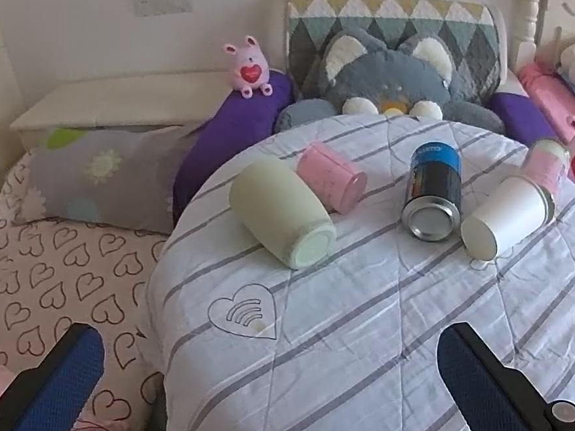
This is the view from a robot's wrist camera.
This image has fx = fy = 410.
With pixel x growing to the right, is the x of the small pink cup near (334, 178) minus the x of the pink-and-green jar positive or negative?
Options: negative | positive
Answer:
negative
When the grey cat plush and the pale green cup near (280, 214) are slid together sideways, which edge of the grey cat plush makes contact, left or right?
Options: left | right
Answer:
left
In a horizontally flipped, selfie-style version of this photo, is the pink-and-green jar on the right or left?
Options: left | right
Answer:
left
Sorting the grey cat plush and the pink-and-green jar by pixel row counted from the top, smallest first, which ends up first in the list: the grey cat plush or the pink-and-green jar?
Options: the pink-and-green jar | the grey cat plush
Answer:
the grey cat plush
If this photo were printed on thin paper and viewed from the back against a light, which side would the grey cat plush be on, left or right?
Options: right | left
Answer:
left
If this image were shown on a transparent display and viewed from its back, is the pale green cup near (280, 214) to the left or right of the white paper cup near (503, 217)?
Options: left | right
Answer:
right
